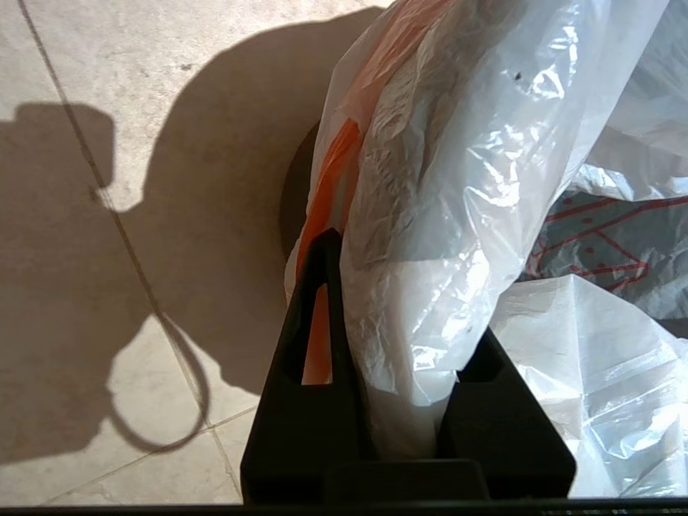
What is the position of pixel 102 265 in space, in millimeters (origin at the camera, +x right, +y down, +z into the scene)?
(-160, 5, 301)

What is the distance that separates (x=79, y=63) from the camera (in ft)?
0.899

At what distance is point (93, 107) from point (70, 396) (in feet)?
0.631

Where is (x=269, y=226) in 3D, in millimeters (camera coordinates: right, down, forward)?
(-55, -23, 339)

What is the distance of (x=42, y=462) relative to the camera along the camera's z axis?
0.311 m

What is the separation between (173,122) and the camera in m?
0.301

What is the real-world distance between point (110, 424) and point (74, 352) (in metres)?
0.060

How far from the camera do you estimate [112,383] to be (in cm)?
31.8

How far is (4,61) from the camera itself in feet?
0.850

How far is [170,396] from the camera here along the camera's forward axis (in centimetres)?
33.6

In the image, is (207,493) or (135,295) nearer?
(135,295)

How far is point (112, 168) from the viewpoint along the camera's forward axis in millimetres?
292

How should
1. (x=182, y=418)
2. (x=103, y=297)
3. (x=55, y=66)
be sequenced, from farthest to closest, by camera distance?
(x=182, y=418) → (x=103, y=297) → (x=55, y=66)

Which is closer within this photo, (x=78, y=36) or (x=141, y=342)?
(x=78, y=36)

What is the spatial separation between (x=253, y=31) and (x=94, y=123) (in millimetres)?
118

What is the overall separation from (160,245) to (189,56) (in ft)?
0.409

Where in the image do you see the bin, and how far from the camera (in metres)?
(297, 188), 0.343 metres

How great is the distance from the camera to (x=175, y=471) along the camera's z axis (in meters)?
0.348
